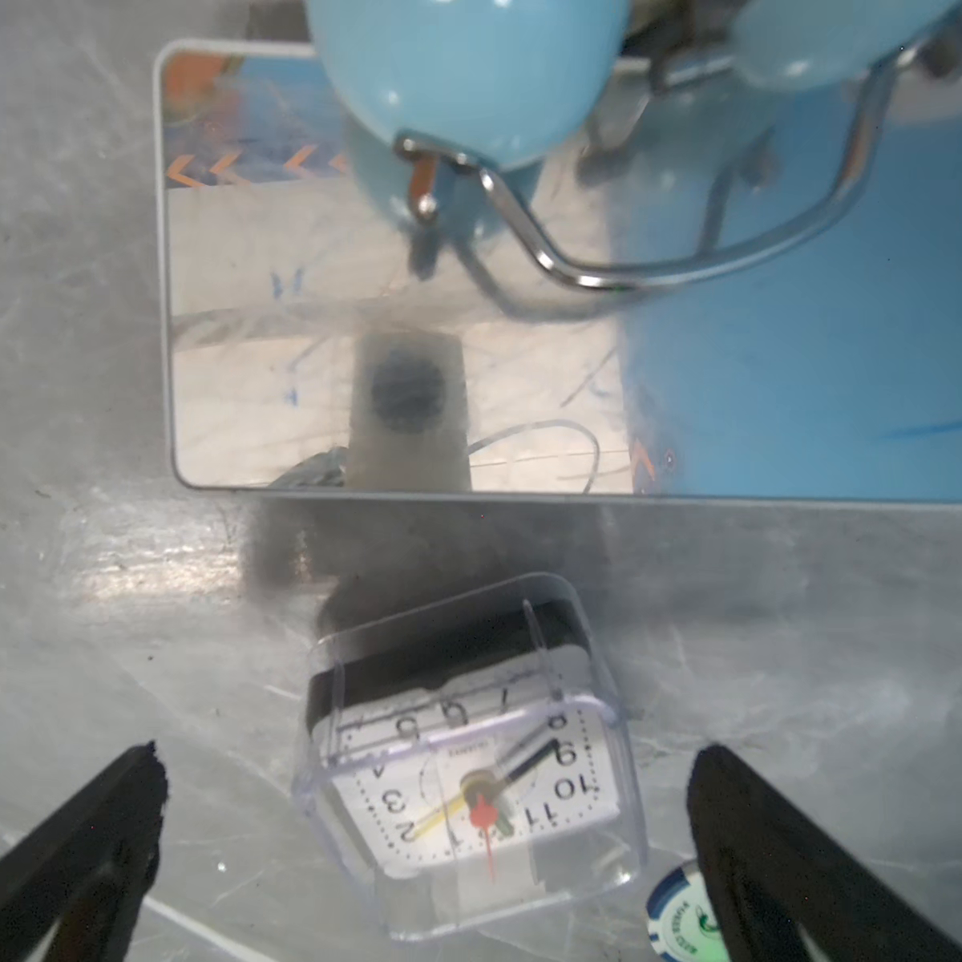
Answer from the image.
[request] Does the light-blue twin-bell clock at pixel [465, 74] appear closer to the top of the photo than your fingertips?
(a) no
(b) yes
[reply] (b) yes
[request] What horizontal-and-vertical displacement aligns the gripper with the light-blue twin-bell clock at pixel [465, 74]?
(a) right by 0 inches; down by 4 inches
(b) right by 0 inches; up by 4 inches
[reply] (b) right by 0 inches; up by 4 inches
